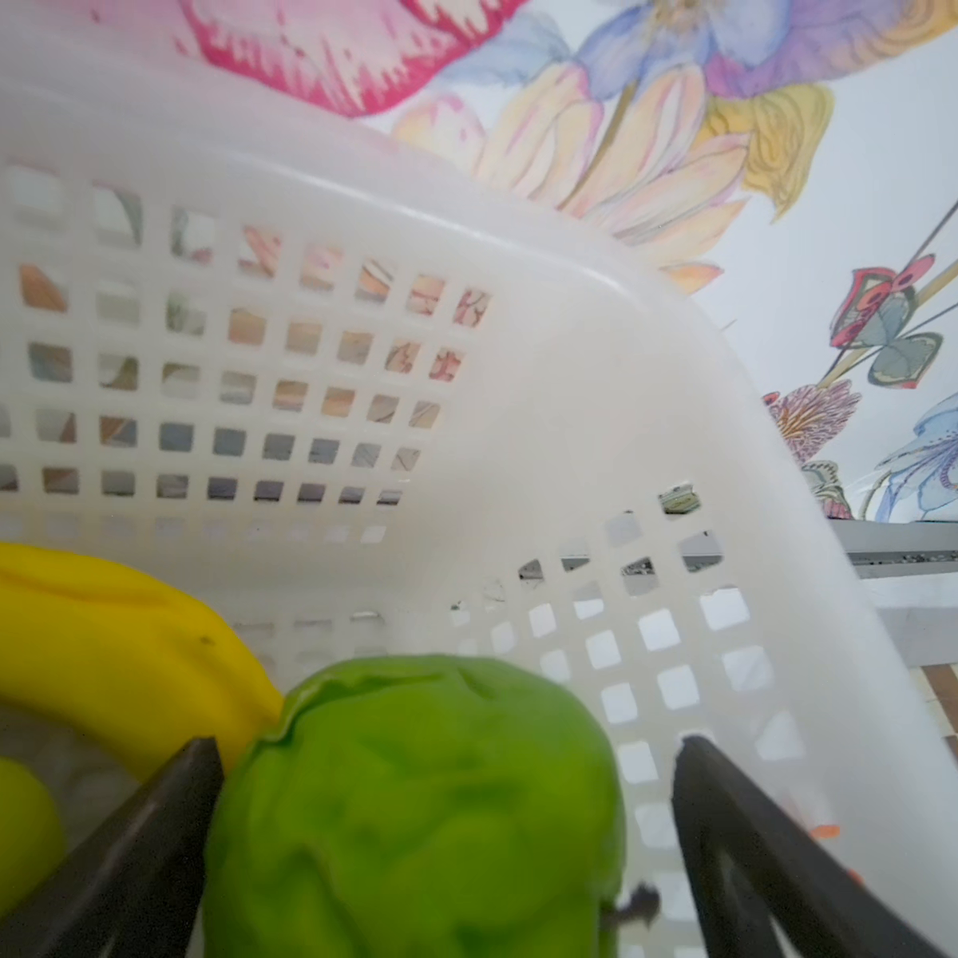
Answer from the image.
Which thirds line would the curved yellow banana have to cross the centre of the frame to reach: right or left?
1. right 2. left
1
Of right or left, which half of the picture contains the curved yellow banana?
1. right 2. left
2
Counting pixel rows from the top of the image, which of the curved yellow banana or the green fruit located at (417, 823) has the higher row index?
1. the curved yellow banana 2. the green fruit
2
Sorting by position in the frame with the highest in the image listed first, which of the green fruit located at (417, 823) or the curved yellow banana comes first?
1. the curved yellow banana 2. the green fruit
1
